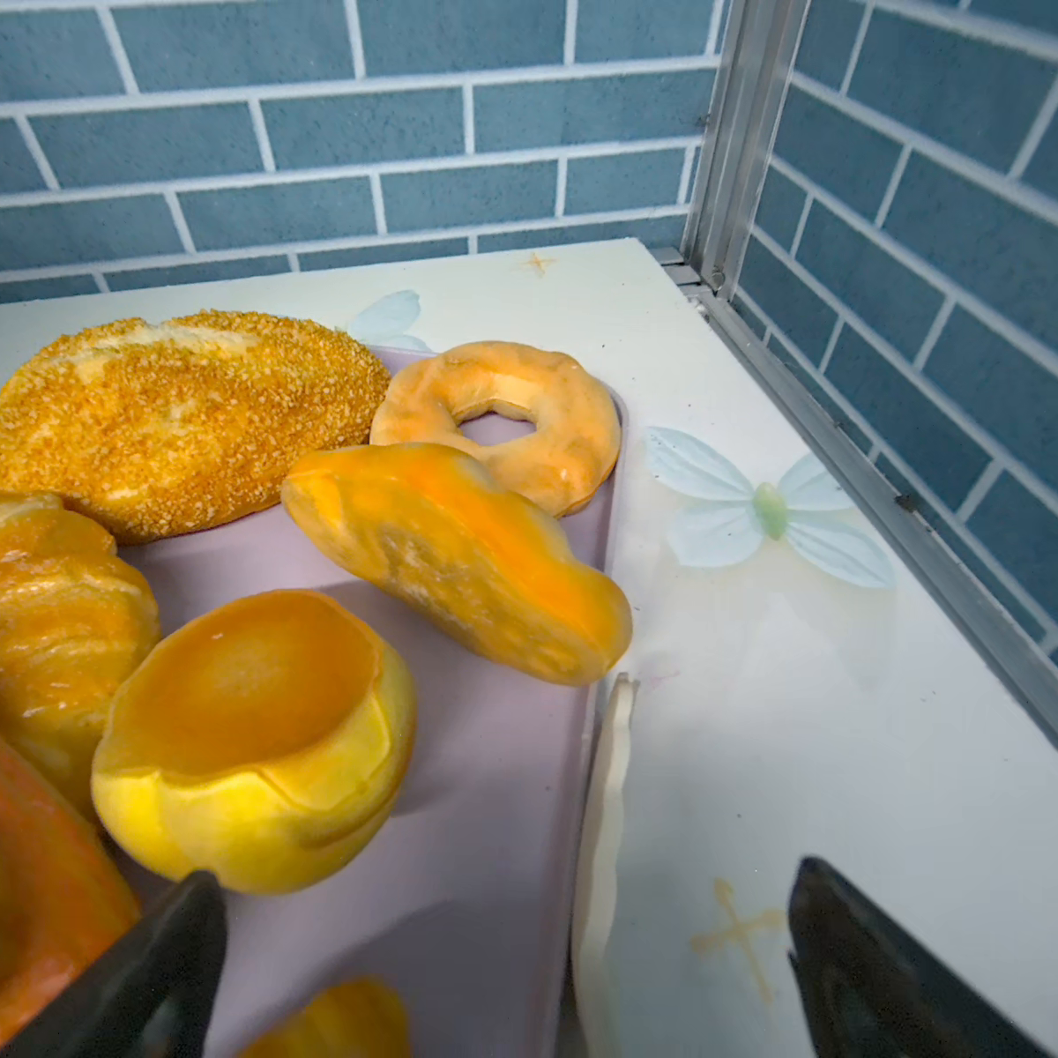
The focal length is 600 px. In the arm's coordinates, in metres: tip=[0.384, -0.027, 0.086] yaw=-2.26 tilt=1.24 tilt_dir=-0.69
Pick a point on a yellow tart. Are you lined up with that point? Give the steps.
Yellow tart: pixel (260, 743)
Going straight down, the gripper lands at: (497, 992)
Offset right in the picture: about -0.046 m
Offset up in the picture: about 0.029 m
Picture right, in the arm's axes = (cos(yaw), sin(yaw)) = (cos(-2.26), sin(-2.26)) = (-0.636, -0.772)
Picture up, in the arm's axes = (-sin(yaw), cos(yaw)) = (0.772, -0.636)
Move = offset right * picture right + offset up * picture up = -0.046 * (-0.636, -0.772) + 0.029 * (0.772, -0.636) = (0.052, 0.017) m
New position = tip + move = (0.384, -0.027) + (0.052, 0.017) = (0.436, -0.010) m
Length of the move = sqrt(0.052^2 + 0.017^2) = 0.055 m
Lined up (within 0.02 m)? 0.055 >= 0.02, so no
